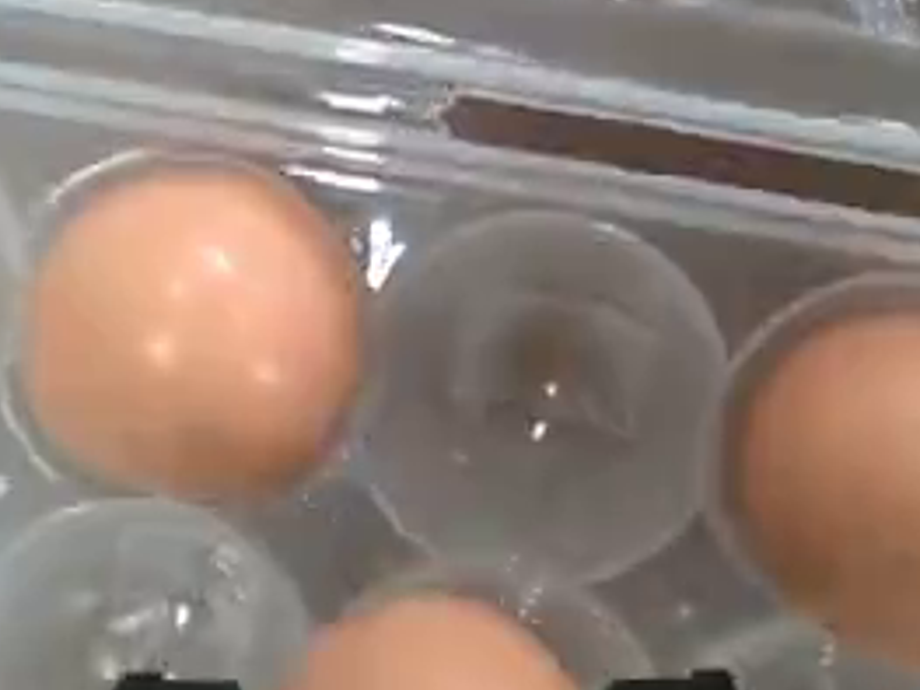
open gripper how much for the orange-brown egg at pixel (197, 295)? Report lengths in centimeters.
4.0 cm
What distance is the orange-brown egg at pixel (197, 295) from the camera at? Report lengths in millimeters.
156 mm
